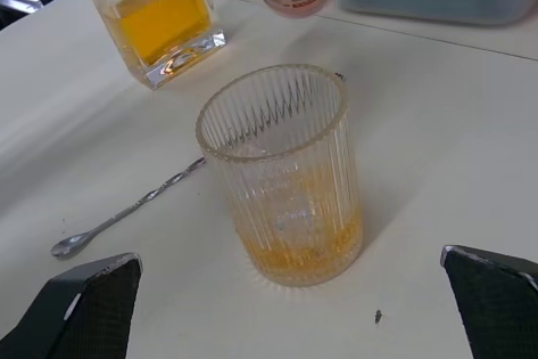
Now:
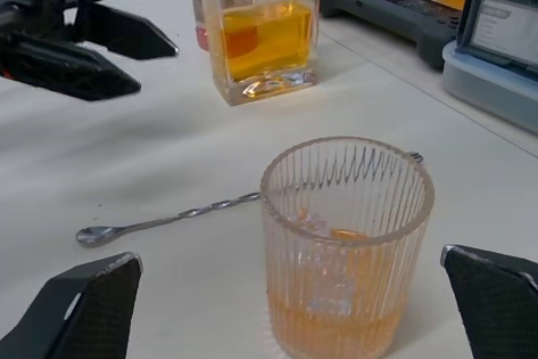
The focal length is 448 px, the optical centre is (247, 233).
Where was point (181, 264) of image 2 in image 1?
[156, 243]
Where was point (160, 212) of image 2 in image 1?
[122, 205]
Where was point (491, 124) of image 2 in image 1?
[394, 26]
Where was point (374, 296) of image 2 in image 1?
[327, 199]
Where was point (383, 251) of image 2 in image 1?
[318, 153]
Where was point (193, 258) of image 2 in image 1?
[166, 233]
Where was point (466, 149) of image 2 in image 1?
[379, 55]
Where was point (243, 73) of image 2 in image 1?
[155, 55]
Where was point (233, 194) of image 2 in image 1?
[183, 167]
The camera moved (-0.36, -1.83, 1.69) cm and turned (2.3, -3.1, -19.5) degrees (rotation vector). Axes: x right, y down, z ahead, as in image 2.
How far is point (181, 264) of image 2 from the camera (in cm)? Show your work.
In image 1: (156, 243)
Lens distortion: small
With the camera's turn undone = (156, 243) rotated by (-2.3, 3.1, 19.5) degrees = (179, 234)
Shift in y = 234 - 264 = -30 px
Pixels from centre = 234 - 233 = 1 px
Depth = (focal length * move down - pixels from centre * move ahead) / shift = (448 * (-1.83) - 1 * 1.69) / (-30) = (-819.84 - 1.69) / (-30) = -821.53 / (-30) = 27.4 cm
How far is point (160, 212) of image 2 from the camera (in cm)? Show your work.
In image 1: (122, 205)
Lens distortion: small
With the camera's turn undone = (122, 205) rotated by (-2.3, 3.1, 19.5) degrees = (161, 188)
Shift in y = 188 - 212 = -24 px
Pixels from centre = 188 - 233 = -45 px
Depth = (focal length * move down - pixels from centre * move ahead) / shift = (448 * (-1.83) - (-45) * 1.69) / (-24) = (-819.84 - (-76.05)) / (-24) = -743.79 / (-24) = 31.0 cm
